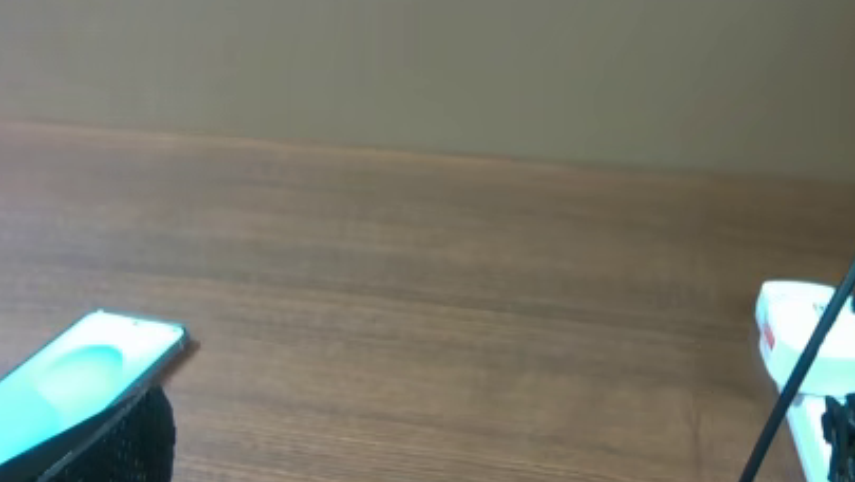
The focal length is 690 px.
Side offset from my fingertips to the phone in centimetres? left by 21.6
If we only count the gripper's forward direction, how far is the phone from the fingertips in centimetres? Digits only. 21.4
